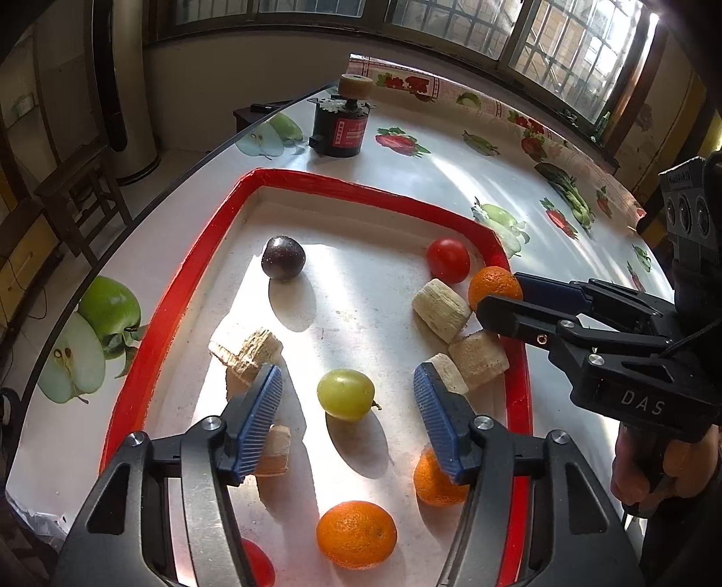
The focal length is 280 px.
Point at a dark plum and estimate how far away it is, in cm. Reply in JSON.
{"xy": [284, 258], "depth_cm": 15.9}
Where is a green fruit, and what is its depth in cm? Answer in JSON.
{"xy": [344, 392], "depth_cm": 12.2}
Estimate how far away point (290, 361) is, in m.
0.146
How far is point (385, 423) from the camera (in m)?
0.136
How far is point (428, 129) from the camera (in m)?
0.383
